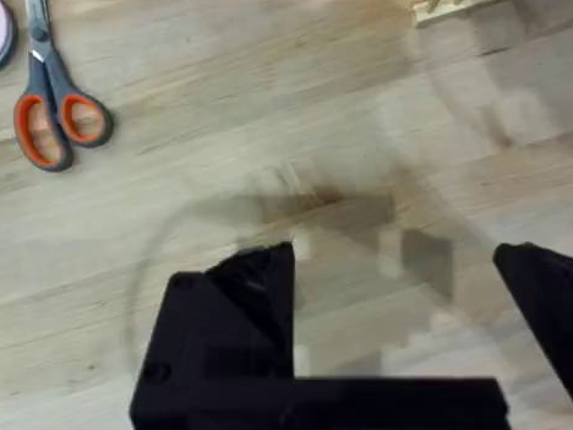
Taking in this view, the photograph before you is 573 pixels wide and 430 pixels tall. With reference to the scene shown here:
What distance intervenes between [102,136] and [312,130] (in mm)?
184

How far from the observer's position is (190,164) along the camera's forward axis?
398 millimetres

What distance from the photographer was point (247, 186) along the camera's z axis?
398 mm

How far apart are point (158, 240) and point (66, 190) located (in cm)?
9.2

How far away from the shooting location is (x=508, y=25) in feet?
1.343

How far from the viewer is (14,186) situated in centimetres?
39.6

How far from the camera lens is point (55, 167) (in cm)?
38.6

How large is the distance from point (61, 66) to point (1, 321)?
22.8 centimetres

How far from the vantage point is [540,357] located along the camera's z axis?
15.40 inches

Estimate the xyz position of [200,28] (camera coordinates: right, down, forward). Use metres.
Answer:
(-0.078, -0.168, 0.406)

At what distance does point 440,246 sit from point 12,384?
391 mm

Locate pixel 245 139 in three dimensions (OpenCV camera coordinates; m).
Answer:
(-0.036, -0.068, 0.400)

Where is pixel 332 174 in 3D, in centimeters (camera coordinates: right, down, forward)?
(4.1, -3.6, 39.9)

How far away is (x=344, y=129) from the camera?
0.402m

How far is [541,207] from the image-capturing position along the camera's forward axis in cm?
40.0

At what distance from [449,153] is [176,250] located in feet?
0.850

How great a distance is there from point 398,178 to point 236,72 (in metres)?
0.173

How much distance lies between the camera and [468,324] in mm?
392
